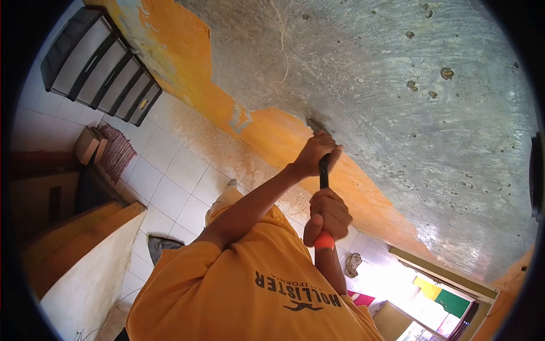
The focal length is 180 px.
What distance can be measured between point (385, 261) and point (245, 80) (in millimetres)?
3075

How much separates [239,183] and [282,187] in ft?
3.630

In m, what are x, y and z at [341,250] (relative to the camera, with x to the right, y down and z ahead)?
(0.755, 0.858, 1.806)

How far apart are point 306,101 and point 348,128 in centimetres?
11.6

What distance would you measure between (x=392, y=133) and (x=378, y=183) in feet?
0.957

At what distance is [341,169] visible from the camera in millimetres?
634

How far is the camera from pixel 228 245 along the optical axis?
0.356 metres

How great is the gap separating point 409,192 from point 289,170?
1.228ft

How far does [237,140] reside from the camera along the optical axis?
1.383 m

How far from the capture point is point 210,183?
1.384m

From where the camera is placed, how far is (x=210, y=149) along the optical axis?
4.479 feet

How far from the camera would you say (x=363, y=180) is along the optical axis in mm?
594

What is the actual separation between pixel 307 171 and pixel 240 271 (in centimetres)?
26.3

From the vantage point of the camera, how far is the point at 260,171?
5.058 feet

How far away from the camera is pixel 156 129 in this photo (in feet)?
3.938

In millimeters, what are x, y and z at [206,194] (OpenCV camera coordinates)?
(-586, 150, 1386)

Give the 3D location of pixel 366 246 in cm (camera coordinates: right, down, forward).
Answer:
(121.9, 94.3, 200.0)

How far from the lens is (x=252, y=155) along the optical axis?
4.797 feet
